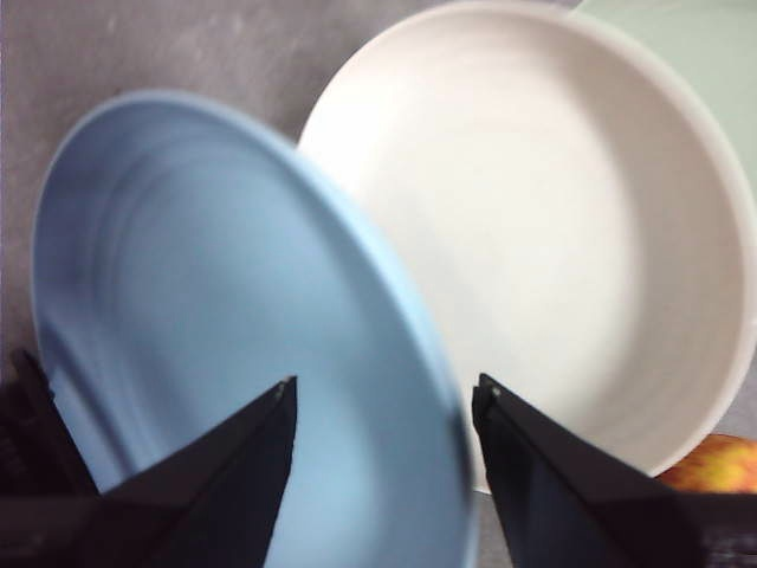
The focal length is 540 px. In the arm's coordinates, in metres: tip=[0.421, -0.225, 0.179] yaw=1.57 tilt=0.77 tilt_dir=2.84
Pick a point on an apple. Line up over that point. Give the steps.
Apple: pixel (722, 466)
Going straight down, the gripper lands at: (351, 416)
Error right in the image ≈ 0.213 m
Error up in the image ≈ -0.011 m
Image right, in the arm's axes = (cos(yaw), sin(yaw)) = (cos(1.57), sin(1.57)) = (0.001, 1.000)
Image up, in the arm's axes = (-sin(yaw), cos(yaw)) = (-1.000, 0.001)
Move = error right × image right + error up × image up = 0.213 × (0.001, 1.000) + (-0.011) × (-1.000, 0.001) = (0.011, 0.213) m
Target = tip + move = (0.421, -0.225) + (0.011, 0.213) = (0.432, -0.012) m
Distance to move = √(0.011² + 0.213²) = 0.213 m
Lined up before the move (within 0.02 m)? 0.213 ≥ 0.02, so no
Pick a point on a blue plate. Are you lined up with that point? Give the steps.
Blue plate: pixel (206, 271)
Going straight down, the gripper lands at: (351, 416)
Error right in the image ≈ -0.050 m
Error up in the image ≈ 0.051 m
Image right, in the arm's axes = (cos(yaw), sin(yaw)) = (cos(1.57), sin(1.57)) = (0.001, 1.000)
Image up, in the arm's axes = (-sin(yaw), cos(yaw)) = (-1.000, 0.001)
Move = error right × image right + error up × image up = -0.050 × (0.001, 1.000) + 0.051 × (-1.000, 0.001) = (-0.051, -0.050) m
Target = tip + move = (0.421, -0.225) + (-0.051, -0.050) = (0.370, -0.275) m
Distance to move = √((-0.051)² + (-0.050)²) = 0.071 m
Lined up (within 0.02 m)? 0.071 ≥ 0.02, so no
